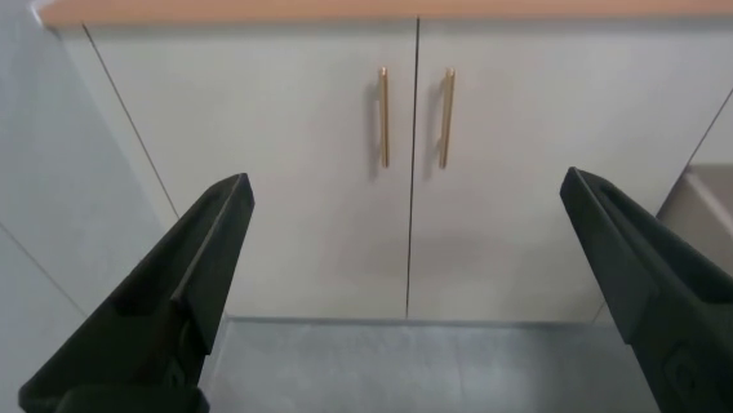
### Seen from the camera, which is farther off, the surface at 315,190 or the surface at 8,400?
the surface at 315,190

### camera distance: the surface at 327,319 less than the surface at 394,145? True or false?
false

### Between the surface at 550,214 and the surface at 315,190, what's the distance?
15.0 inches

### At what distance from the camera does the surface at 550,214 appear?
26.2 inches

